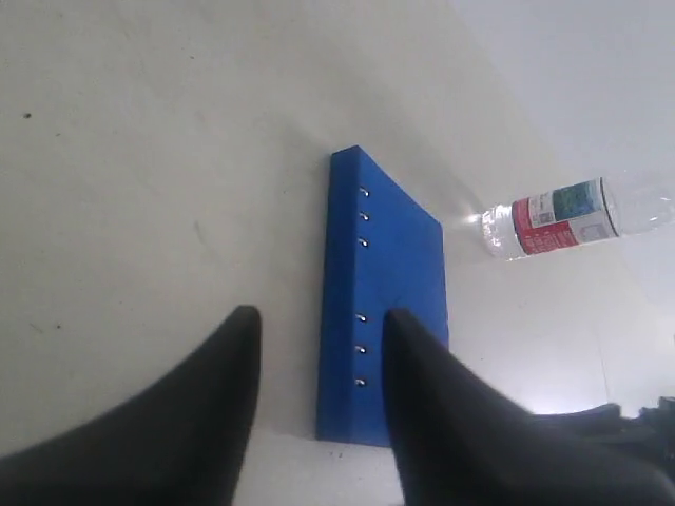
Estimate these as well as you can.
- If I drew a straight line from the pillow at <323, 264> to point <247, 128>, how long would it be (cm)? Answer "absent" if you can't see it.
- absent
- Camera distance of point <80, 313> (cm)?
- 20.7 cm
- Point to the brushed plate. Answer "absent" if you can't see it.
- absent
